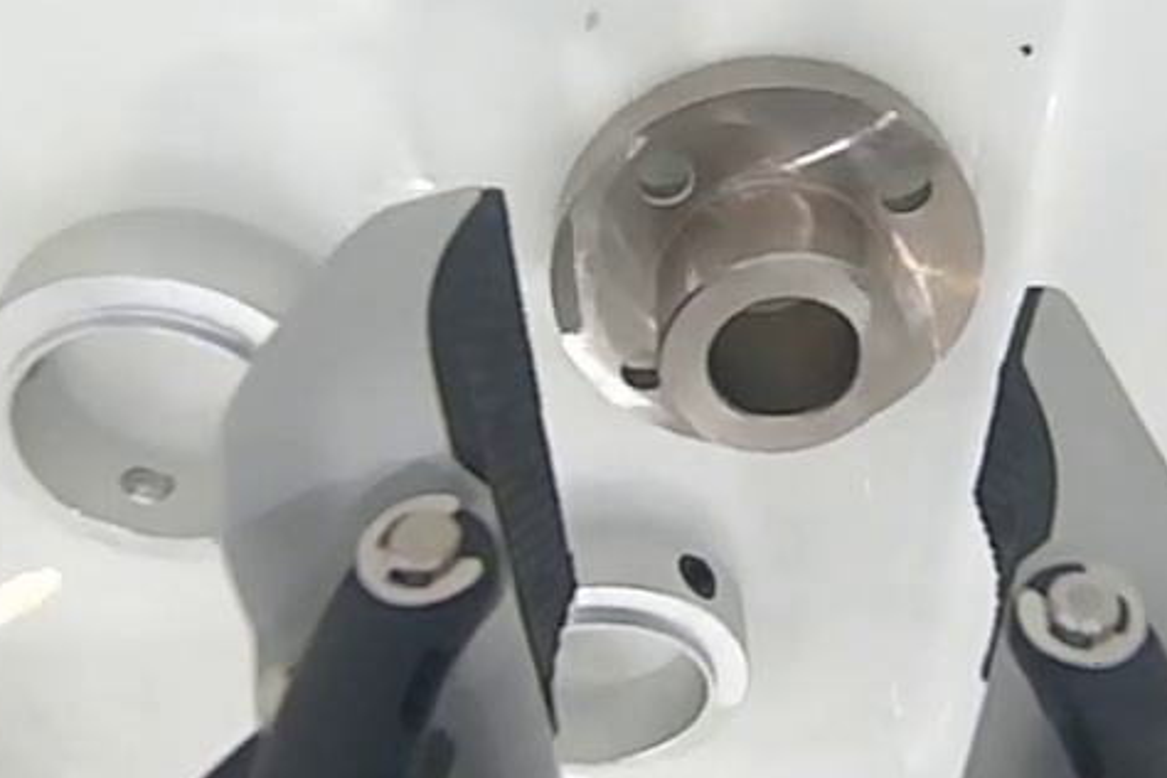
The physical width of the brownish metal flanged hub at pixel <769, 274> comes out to 5.3 centimetres.
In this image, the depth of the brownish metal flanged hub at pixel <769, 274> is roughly 13.0 centimetres.
